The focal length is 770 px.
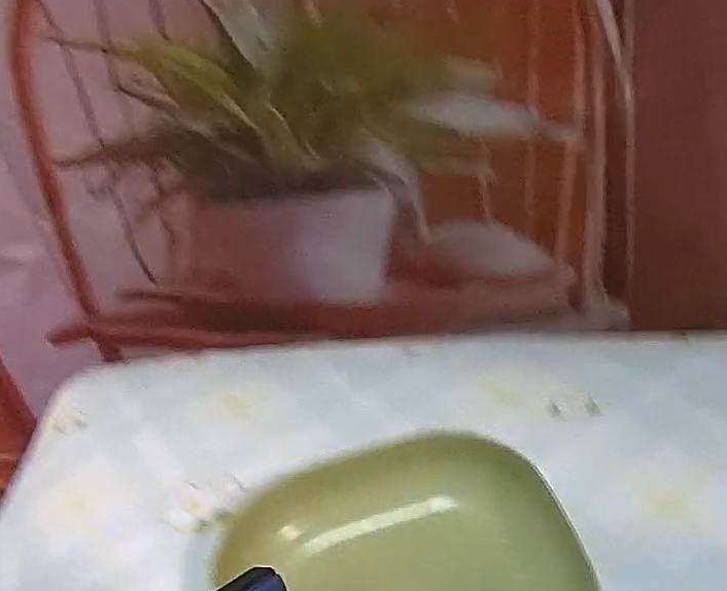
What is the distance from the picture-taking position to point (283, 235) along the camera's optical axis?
53.5cm

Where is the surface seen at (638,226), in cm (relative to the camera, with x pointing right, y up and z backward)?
(17.3, 4.7, -46.7)

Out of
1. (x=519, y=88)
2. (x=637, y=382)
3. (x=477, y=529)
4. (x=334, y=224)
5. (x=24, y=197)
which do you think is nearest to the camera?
(x=477, y=529)

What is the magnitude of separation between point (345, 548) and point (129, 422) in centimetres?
19.0

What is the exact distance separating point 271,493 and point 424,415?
10.4 cm

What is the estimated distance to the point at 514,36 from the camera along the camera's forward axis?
0.414 m

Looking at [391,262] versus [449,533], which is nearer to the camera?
[449,533]

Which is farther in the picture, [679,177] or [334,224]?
[334,224]

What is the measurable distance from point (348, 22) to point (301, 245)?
16.6cm

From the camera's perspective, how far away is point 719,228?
451mm

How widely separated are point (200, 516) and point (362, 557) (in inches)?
3.92

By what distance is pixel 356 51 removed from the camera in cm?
44.3

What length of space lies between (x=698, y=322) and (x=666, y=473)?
0.201 metres

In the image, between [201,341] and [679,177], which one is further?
[201,341]

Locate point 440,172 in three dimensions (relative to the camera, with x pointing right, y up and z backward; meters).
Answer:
(0.046, 0.077, -0.479)

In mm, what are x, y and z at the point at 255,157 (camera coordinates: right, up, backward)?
(-73, 91, -502)

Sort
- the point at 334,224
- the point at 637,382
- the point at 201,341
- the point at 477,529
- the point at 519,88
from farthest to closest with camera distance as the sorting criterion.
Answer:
the point at 201,341 → the point at 334,224 → the point at 519,88 → the point at 637,382 → the point at 477,529

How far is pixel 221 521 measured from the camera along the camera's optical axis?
372mm

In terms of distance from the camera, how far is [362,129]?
0.472 metres

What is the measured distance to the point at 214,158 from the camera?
1.670 ft

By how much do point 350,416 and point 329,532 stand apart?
0.299ft

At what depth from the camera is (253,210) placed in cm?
52.7

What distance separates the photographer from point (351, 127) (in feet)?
1.552
